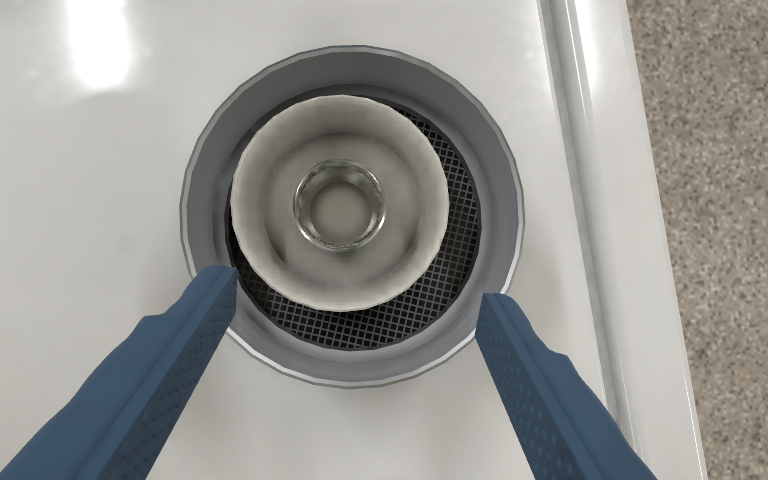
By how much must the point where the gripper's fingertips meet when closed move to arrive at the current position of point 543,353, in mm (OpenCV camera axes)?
(50, 9, -37)

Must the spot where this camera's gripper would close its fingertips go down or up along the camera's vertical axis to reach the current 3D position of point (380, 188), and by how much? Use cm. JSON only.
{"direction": "up", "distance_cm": 4.4}

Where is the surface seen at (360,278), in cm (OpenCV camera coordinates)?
(-1.2, 2.0, 25.8)

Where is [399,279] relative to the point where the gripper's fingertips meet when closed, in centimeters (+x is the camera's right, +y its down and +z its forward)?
(1.6, -0.2, 7.3)

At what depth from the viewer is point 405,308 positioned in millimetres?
263

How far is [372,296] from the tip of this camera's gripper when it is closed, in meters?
0.07

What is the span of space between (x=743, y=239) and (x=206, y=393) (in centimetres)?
136.2

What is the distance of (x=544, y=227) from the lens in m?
0.32

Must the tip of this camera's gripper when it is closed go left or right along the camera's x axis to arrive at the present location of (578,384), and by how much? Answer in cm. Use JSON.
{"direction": "right", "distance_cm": 5.4}

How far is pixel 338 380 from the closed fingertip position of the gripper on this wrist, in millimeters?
63

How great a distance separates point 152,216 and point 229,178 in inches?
3.11

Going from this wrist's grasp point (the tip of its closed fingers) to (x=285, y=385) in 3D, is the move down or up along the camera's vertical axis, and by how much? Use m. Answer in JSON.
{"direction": "down", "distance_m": 0.067}

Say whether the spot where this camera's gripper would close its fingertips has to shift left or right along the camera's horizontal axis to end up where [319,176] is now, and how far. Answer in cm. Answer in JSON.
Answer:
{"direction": "left", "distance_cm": 2.2}

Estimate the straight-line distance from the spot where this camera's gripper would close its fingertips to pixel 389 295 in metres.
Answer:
0.06

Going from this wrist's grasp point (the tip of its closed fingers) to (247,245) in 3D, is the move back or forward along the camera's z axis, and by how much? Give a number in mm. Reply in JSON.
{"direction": "forward", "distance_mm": 60}

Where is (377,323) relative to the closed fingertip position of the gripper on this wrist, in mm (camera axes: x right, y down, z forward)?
(5, 23, 95)

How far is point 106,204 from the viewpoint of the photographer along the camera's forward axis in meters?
0.30

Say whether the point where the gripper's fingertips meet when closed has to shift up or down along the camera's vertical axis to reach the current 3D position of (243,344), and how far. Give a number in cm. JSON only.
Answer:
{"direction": "down", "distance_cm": 2.3}

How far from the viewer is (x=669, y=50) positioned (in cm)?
123.1

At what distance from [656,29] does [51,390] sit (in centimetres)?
142.0
